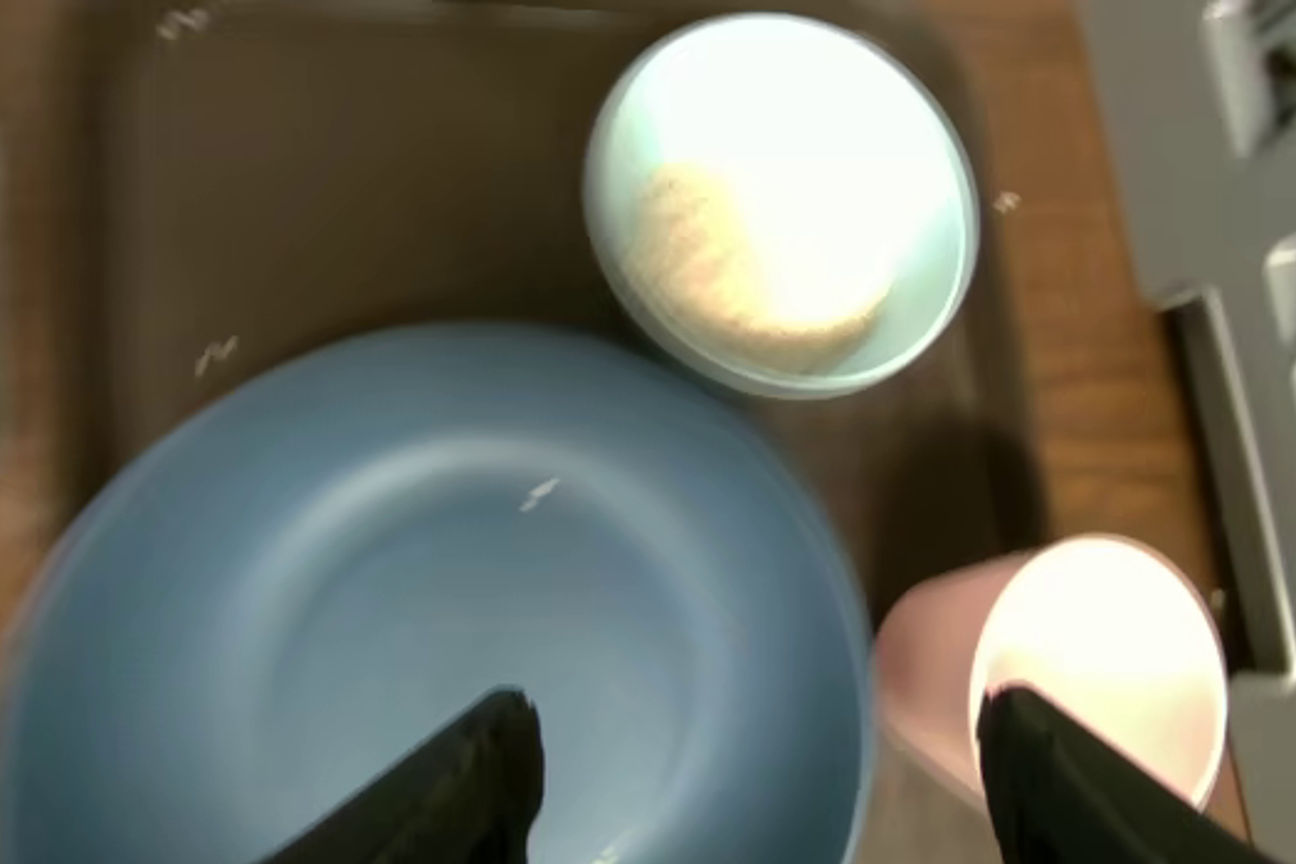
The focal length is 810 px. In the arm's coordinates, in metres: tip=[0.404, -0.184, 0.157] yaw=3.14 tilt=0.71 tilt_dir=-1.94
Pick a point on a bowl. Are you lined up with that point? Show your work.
Bowl: at (766, 99)
Where the gripper would land, going straight down: (596, 655)
Gap right in the image ≈ 0.044 m
Gap up in the image ≈ 0.178 m
Image right, in the arm's axes = (cos(yaw), sin(yaw)) = (cos(3.14), sin(3.14)) = (-1.000, 0.002)
Image up, in the arm's axes = (-sin(yaw), cos(yaw)) = (-0.002, -1.000)
Move = gap right × image right + gap up × image up = 0.044 × (-1.000, 0.002) + 0.178 × (-0.002, -1.000) = (-0.044, -0.178) m
Target = tip + move = (0.404, -0.184) + (-0.044, -0.178) = (0.360, -0.362) m
Length of the move = √((-0.044)² + (-0.178)²) = 0.183 m
Lined up (within 0.02 m)? 0.183 ≥ 0.02, so no
